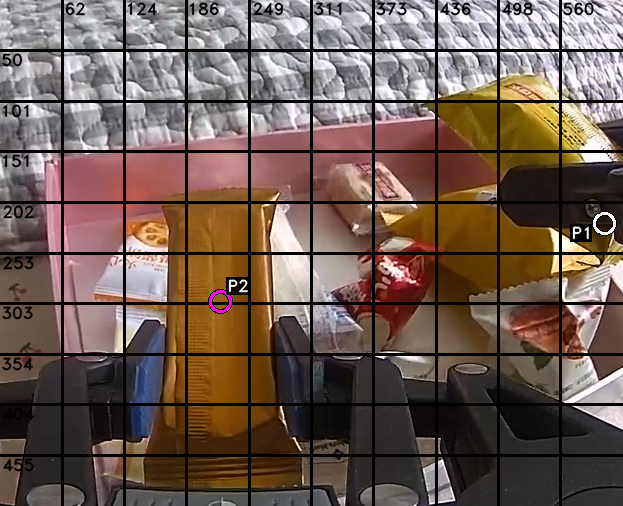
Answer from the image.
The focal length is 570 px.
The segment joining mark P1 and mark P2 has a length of 10 cm.
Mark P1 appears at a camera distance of 14 cm.
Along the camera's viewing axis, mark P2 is 14 cm out.
